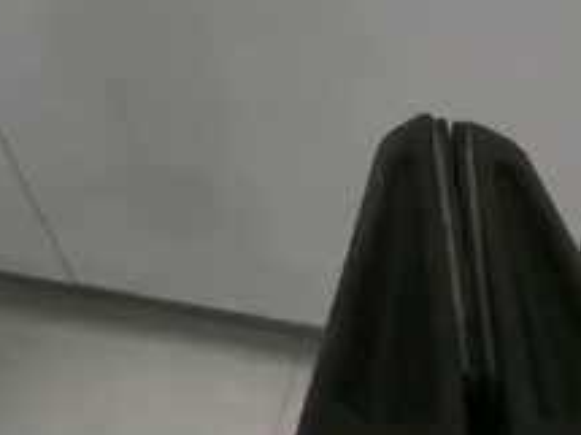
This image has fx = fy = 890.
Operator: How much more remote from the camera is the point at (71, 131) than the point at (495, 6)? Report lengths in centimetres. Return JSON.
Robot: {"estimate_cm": 16.0}
